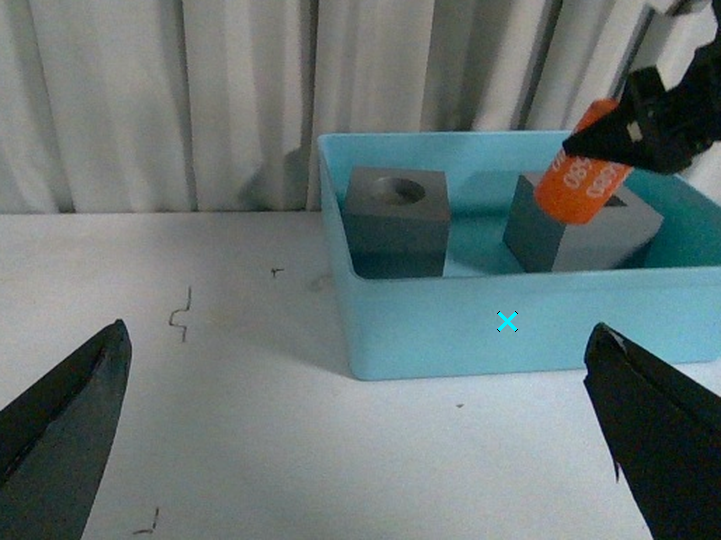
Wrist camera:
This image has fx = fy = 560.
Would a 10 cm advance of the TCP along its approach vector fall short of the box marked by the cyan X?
Yes

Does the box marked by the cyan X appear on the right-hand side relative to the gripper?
Yes

